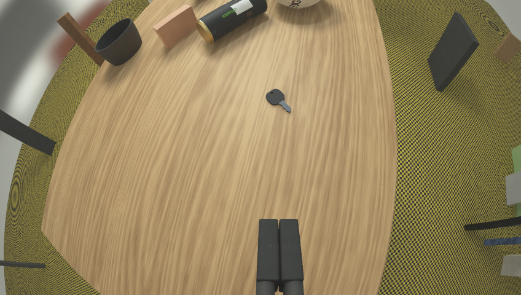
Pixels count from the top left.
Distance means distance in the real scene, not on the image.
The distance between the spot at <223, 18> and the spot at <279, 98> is 17.8 cm.
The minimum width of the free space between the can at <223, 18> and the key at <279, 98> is 14.7 cm.
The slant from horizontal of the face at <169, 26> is 89 deg.
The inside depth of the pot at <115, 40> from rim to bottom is 5.7 cm.
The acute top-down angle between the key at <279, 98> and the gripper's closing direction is 52 deg.
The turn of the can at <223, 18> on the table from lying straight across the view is 41 deg.
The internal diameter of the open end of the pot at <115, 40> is 10.4 cm.
